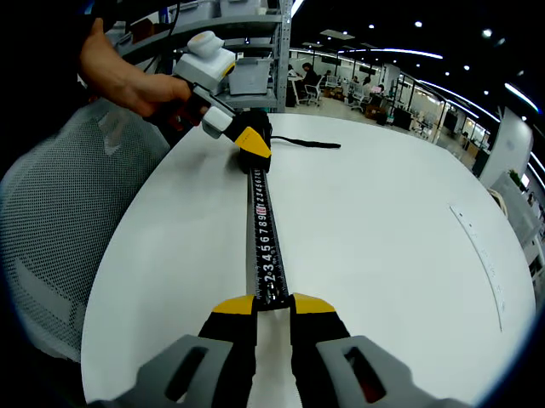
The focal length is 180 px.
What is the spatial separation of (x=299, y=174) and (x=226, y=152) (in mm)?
146

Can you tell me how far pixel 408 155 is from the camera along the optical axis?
40.3 cm

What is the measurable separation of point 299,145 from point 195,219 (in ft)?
0.83

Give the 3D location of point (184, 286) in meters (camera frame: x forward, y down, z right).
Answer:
(0.137, 0.069, -0.083)

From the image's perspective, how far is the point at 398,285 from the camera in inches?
5.62

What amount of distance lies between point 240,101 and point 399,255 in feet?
3.32

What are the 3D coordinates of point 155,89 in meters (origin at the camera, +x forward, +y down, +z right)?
(0.149, -0.153, -0.152)

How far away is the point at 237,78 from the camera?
0.90 m

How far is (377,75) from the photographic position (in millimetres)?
3931

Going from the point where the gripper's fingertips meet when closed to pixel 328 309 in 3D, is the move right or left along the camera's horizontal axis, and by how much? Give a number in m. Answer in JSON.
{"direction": "right", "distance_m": 0.023}

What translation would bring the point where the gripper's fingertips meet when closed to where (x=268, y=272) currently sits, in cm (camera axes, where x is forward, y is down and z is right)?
(0.5, -1.5, -1.0)

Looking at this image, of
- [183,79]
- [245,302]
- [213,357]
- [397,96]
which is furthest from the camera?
[397,96]

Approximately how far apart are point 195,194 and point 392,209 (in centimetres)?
28.2

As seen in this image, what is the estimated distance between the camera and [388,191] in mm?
257

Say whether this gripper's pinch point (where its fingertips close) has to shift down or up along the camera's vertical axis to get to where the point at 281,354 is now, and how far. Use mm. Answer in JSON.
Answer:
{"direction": "down", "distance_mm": 46}

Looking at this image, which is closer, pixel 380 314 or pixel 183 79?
pixel 380 314

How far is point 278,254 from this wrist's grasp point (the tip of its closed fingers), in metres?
0.03

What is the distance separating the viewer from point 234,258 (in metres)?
0.16

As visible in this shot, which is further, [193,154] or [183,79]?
[193,154]

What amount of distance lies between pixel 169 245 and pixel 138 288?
0.197 ft

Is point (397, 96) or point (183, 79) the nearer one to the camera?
point (183, 79)

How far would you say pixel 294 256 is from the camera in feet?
0.55

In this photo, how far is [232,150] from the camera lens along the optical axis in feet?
1.06

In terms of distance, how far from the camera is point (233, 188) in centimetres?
24.0

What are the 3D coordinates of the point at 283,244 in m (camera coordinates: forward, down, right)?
(0.178, 0.034, 0.007)

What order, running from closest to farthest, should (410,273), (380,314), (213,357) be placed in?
(213,357), (380,314), (410,273)
